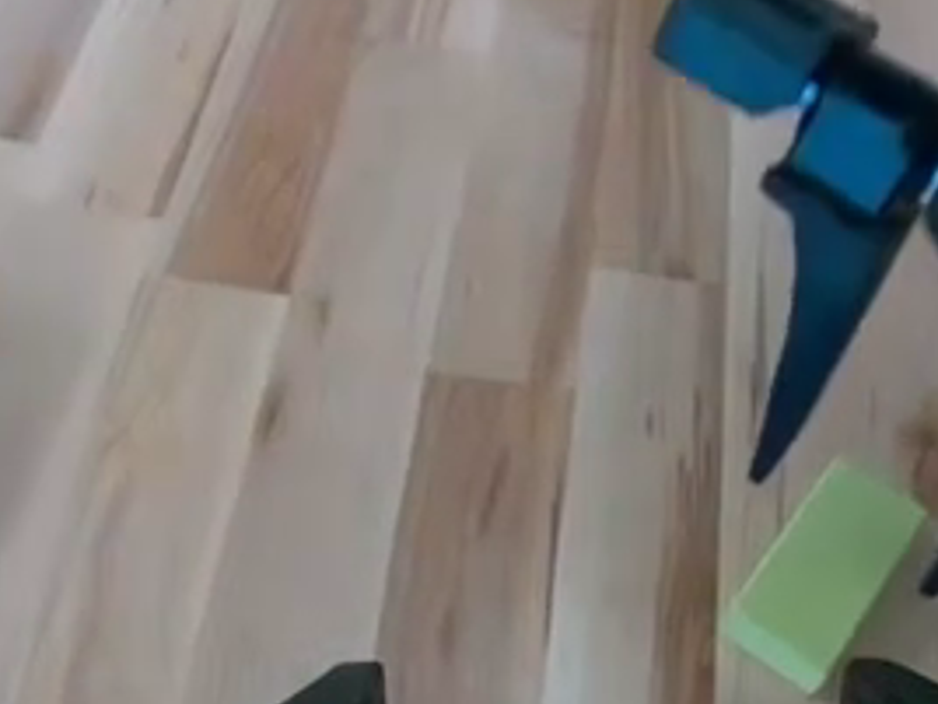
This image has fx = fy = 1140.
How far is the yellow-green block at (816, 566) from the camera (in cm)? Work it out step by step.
True size ≈ 2.9 cm
Edges: (778, 541), (872, 604)
Apparent size = sqrt((872 - 778)^2 + (604 - 541)^2) = 113 px
Depth = focal length * true size / apparent size = 1140 * 2.9 / 113 = 29.3 cm
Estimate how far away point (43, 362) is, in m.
0.318
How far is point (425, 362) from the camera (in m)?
0.333
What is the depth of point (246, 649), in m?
0.284
